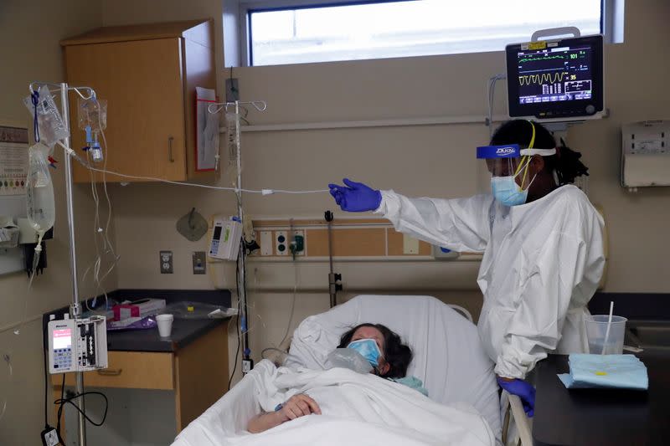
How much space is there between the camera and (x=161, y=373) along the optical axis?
8.48 feet

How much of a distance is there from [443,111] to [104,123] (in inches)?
59.8

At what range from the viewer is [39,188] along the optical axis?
82.0 inches

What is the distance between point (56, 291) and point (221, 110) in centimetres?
114

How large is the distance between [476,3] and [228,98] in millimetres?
1309

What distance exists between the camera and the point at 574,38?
7.55ft

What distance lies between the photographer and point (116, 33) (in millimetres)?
2906

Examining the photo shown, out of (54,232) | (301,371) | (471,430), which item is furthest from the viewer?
(54,232)

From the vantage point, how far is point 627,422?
1242 millimetres

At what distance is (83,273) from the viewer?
120 inches

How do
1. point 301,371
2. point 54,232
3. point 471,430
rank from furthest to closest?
point 54,232, point 301,371, point 471,430

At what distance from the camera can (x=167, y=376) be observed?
2.58m

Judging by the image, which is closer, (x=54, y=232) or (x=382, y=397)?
(x=382, y=397)

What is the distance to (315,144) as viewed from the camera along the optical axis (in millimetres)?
3094

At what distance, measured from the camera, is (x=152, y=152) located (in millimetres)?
2832

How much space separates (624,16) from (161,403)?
287 cm

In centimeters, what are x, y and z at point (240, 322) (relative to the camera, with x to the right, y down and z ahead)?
(-43, 45, 289)

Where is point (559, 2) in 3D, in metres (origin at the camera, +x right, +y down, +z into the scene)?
(1.08, -1.06, 3.07)

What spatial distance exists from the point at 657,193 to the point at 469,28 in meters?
1.17

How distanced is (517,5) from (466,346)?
5.59 ft

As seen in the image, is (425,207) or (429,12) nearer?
(425,207)

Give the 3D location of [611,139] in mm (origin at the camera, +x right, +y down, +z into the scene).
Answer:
(1242, -376, 2863)

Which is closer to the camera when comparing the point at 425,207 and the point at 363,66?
the point at 425,207
